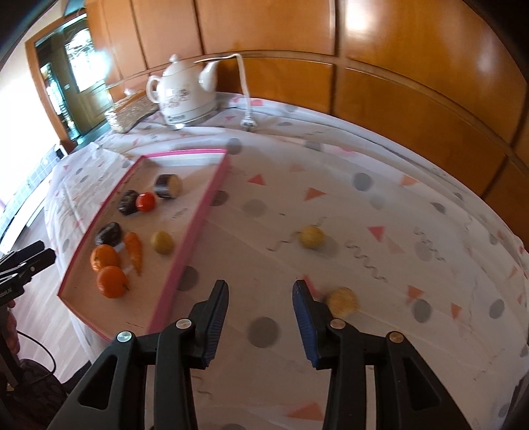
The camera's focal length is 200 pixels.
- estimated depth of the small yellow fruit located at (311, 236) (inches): 8.6
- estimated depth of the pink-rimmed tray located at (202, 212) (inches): 9.6
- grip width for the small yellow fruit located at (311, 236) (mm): 29
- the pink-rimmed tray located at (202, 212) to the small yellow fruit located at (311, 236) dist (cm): 13.5
